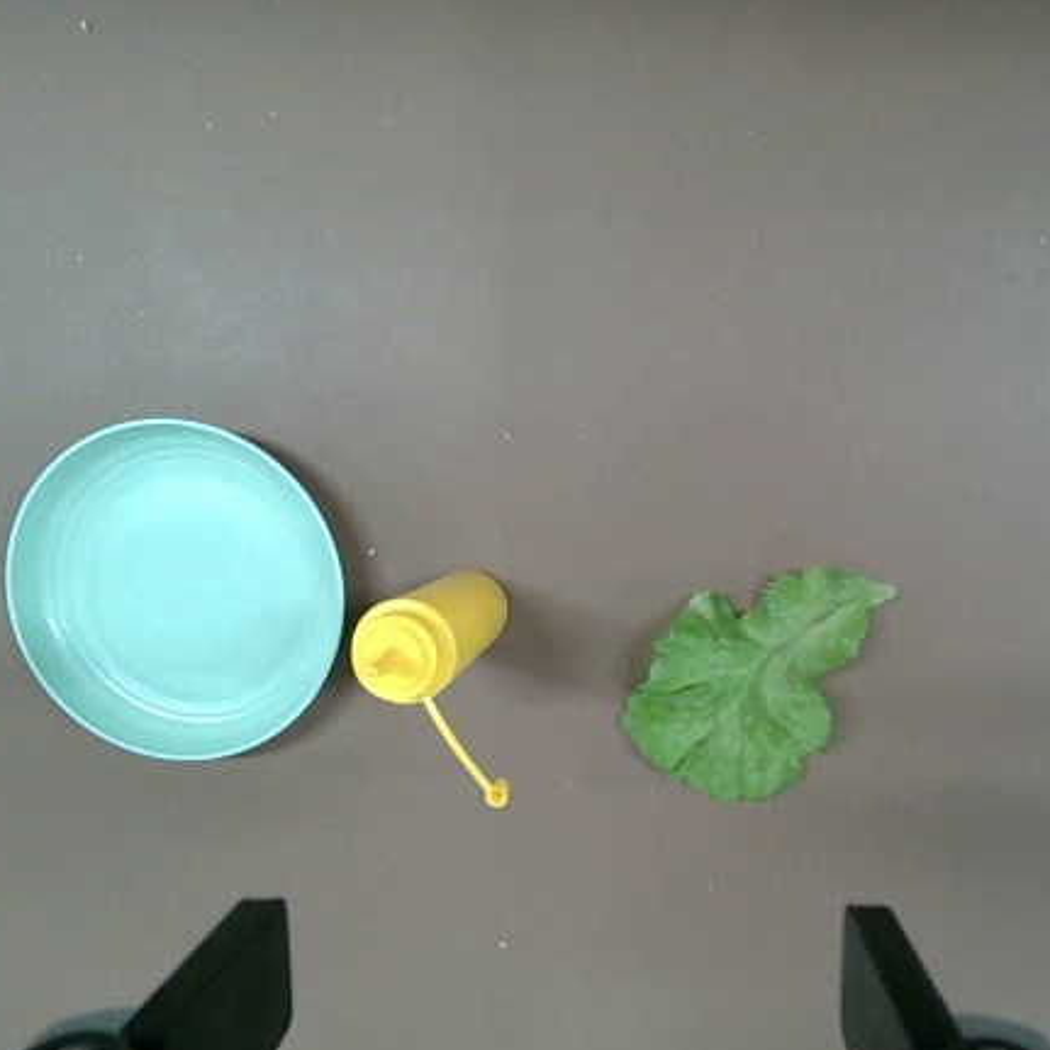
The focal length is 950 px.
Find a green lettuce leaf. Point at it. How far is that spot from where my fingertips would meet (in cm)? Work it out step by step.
Where the fingertips would meet: pixel (575, 927), depth: about 16.4 cm
Green lettuce leaf: pixel (732, 715), depth: about 54.9 cm
Forward = object depth - fingertip depth = 54.9 - 16.4 = 38.5 cm
Right of the fingertips: about 6.6 cm
Down from the fingertips: about 1.6 cm
Distance = sqrt(forward^2 + right^2 + down^2) = sqrt(38.5^2 + 6.6^2 + 1.6^2) = 39.1 cm
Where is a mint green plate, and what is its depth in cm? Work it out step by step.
Pixel: (174, 581)
Edges: (50, 465), (298, 713)
Apparent size = sqrt((298 - 50)^2 + (713 - 465)^2) = 351 px
Actual size: about 19.8 cm
Depth = focal length * actual size / apparent size = 950 * 19.8 / 351 = 53.6 cm
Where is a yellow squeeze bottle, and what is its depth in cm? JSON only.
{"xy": [417, 639], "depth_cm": 40.6}
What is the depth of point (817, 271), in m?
0.523
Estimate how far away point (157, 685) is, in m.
0.564
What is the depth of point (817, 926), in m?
0.576
